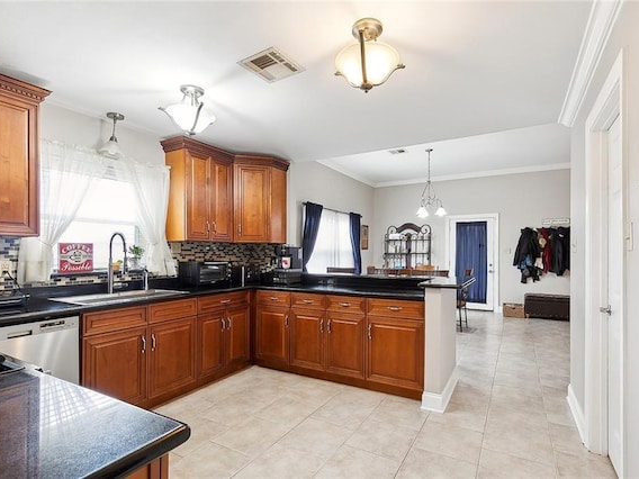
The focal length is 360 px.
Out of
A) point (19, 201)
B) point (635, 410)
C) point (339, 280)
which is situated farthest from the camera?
point (339, 280)

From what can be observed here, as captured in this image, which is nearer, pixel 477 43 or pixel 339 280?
pixel 477 43

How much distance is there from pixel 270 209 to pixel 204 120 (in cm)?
176

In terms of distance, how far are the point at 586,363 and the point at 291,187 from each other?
12.7ft

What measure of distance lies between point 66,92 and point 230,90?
123 centimetres

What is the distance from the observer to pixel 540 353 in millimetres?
4278

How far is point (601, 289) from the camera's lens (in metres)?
2.22

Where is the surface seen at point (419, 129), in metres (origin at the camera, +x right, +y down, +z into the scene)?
(0.96, -1.05, 3.42)

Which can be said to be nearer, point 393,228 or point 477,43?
point 477,43

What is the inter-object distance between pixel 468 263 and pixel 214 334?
559 centimetres

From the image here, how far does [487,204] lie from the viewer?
7016mm

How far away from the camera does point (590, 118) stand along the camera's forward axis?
2.24 metres

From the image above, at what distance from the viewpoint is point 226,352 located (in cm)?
355

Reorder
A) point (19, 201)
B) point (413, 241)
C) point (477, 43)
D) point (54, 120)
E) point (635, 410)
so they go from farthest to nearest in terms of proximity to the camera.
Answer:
1. point (413, 241)
2. point (54, 120)
3. point (19, 201)
4. point (477, 43)
5. point (635, 410)

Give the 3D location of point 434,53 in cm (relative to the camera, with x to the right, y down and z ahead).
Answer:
(69, -111, 212)

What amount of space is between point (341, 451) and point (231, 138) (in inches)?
119

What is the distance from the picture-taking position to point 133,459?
27.3 inches

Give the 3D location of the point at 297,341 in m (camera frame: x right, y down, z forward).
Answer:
(-0.22, 1.02, 3.61)

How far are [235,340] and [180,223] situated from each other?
1307 mm

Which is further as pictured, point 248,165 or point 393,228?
point 393,228

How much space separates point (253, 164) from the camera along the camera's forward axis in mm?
4258

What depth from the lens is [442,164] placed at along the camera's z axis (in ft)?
21.0

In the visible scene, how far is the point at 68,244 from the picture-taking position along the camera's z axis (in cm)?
300
